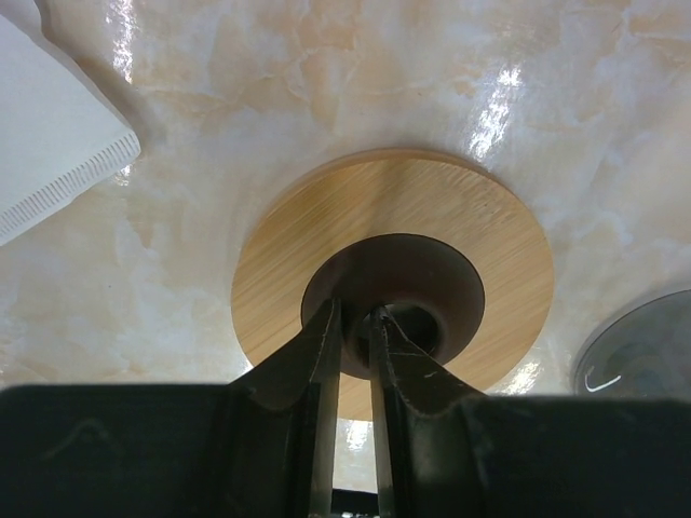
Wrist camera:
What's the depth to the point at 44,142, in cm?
I'd estimate 13.0 cm.

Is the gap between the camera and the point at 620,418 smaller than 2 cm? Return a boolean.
false

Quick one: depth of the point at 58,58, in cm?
Somewhere near 11.6 cm.

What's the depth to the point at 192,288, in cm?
Estimated at 16.3 cm.

